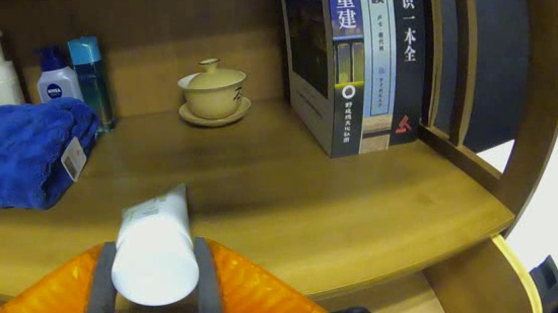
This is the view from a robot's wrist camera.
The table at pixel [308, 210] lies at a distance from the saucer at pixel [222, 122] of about 23.1 cm.
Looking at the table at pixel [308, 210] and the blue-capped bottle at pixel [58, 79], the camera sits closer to the table.
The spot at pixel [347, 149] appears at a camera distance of 41.5 cm.
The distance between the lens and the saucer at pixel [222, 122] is 48.9 cm.
